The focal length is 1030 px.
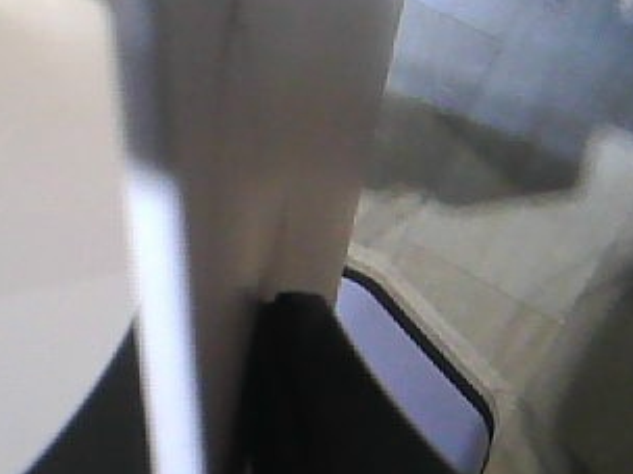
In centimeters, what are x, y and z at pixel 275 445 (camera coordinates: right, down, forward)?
(-0.3, 1.7, 8.9)

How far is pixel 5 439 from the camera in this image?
0.783 feet

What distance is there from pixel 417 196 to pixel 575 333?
0.15 m

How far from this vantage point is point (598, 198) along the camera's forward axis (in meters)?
0.72

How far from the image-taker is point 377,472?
0.269 feet

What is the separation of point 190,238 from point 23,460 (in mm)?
182

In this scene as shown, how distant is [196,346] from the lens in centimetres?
9.9

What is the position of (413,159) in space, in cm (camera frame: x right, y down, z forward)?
(7.3, -5.9, 77.8)

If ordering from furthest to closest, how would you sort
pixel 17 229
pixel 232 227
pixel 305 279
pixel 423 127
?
pixel 423 127 → pixel 17 229 → pixel 305 279 → pixel 232 227

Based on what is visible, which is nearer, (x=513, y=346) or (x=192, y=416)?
(x=192, y=416)

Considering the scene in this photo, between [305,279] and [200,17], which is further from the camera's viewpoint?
[305,279]

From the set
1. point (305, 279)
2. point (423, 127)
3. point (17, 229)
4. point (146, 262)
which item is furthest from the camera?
point (423, 127)

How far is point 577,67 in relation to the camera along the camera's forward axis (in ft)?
2.27

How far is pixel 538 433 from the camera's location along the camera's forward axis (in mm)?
796

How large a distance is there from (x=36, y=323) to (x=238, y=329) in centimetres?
17.4

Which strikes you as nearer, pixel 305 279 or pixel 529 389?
pixel 305 279

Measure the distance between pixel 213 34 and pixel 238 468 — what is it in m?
0.06

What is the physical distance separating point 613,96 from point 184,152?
65.1 cm

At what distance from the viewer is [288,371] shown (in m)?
0.10

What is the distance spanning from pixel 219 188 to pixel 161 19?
0.94 inches

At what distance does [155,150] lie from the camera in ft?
0.23

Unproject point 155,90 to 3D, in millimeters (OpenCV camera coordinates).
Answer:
(-11, -10, 69)

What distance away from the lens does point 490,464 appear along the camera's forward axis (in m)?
0.80
